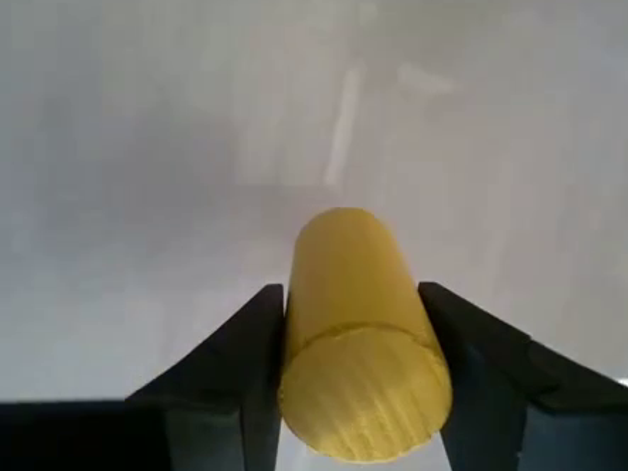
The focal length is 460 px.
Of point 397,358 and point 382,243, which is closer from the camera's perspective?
point 397,358

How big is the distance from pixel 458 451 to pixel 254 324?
0.043 metres

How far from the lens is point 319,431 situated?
85 mm

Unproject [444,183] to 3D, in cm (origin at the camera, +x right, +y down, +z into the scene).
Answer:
(5.2, -2.1, 18.4)

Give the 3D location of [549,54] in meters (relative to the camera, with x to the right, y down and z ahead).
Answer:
(0.096, -0.073, 0.188)

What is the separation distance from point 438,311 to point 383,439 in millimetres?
26

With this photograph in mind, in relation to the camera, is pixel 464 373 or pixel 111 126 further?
pixel 111 126

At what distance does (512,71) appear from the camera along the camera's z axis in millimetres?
185

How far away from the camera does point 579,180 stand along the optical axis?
0.658 feet

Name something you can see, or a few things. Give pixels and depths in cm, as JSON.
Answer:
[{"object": "yellow cylinder block", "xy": [359, 334], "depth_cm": 8.1}]

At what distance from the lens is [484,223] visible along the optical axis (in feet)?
0.627

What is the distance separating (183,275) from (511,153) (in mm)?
138

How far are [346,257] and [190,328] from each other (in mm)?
83

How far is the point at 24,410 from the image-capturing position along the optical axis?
3.5 cm

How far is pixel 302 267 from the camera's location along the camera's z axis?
4.44 inches

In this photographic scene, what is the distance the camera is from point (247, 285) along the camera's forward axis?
0.169m

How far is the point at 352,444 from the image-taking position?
0.086 meters

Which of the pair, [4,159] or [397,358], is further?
[4,159]
